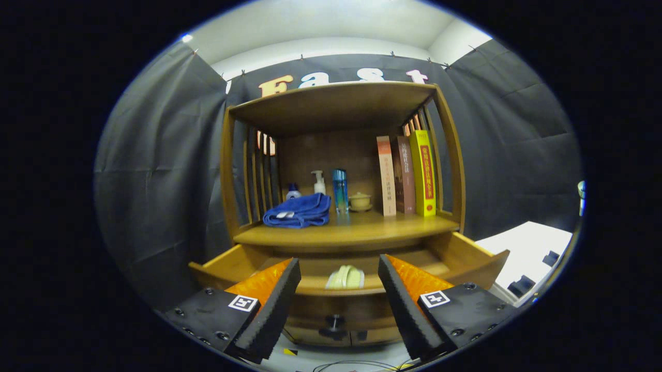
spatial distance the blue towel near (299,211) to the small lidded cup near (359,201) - 9.5in.
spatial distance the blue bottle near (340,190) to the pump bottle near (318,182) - 3.9in.
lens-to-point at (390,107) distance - 18.2in.
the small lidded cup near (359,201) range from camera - 24.6in.
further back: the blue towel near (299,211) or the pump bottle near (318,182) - The pump bottle.
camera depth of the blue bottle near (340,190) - 25.9in.
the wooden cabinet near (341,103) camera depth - 17.1in.
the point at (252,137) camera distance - 20.5in.
